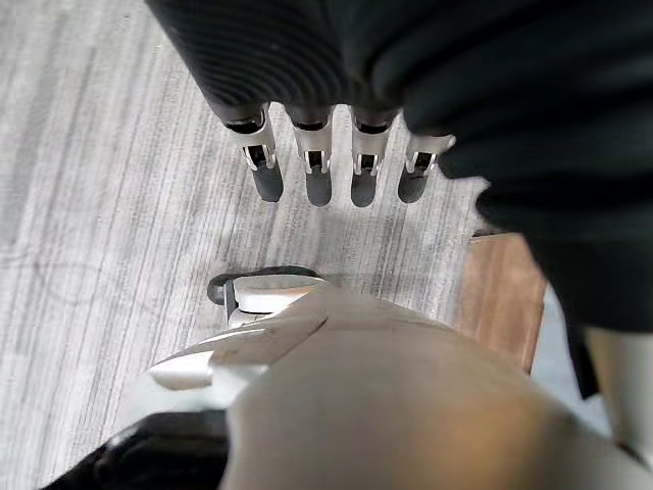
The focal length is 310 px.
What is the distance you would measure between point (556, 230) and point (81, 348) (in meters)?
0.72

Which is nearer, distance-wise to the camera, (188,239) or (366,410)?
(366,410)

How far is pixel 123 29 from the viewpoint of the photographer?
0.54 metres

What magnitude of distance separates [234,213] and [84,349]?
1.174ft

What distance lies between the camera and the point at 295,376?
7.4 cm

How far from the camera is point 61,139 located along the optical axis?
0.53 metres

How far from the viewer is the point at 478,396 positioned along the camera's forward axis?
0.07 meters

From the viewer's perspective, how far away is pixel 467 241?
0.63m

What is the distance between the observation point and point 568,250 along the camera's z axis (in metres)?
0.07

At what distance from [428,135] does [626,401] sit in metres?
0.07

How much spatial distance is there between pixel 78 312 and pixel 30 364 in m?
0.12

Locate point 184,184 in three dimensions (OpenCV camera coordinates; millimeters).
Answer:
(-275, -128, 556)

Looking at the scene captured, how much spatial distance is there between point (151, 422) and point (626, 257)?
10.0 cm

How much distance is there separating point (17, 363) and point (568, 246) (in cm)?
79.2

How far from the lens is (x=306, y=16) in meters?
0.06

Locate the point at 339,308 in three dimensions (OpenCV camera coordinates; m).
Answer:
(0.001, 0.027, 0.155)

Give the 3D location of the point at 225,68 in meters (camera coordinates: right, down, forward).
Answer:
(-0.027, -0.045, 0.075)

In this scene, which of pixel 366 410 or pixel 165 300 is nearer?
pixel 366 410

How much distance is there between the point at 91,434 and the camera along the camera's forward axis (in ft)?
1.81

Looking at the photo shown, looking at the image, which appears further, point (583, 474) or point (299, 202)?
point (299, 202)

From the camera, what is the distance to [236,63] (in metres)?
0.07
